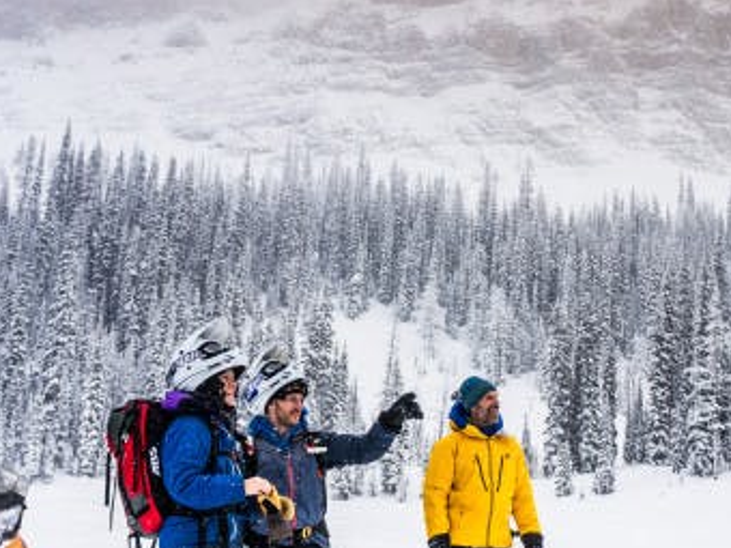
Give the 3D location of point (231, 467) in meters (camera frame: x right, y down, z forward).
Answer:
(-0.87, 1.27, 5.26)

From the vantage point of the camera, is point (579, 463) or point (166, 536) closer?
point (166, 536)

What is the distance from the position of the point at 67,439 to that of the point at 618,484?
1948 inches

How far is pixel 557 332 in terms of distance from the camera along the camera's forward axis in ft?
237

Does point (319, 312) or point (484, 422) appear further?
point (319, 312)

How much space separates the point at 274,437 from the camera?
5.86 m

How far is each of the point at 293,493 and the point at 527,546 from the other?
224cm

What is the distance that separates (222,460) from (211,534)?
0.50 meters

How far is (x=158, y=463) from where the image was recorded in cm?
518

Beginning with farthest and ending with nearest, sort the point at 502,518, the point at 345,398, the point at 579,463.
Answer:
the point at 345,398 > the point at 579,463 > the point at 502,518

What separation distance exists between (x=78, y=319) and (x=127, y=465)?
77.7m

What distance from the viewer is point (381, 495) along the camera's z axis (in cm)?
6616

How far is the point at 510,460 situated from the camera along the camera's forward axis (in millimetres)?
6720

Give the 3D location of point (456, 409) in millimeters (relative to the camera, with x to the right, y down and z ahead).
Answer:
(784, 1160, 6759)

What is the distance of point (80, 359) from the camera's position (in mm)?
80344

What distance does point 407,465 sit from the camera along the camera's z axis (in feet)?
254

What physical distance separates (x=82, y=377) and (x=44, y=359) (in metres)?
4.11

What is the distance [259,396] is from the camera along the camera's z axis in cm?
582

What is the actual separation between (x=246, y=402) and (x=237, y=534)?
0.92 metres

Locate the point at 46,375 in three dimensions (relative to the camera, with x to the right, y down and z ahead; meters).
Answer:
(-27.88, 8.96, 72.23)

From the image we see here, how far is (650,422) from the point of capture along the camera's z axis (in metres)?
62.6

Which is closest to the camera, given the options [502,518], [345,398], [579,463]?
[502,518]

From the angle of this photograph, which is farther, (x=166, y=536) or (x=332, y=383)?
(x=332, y=383)
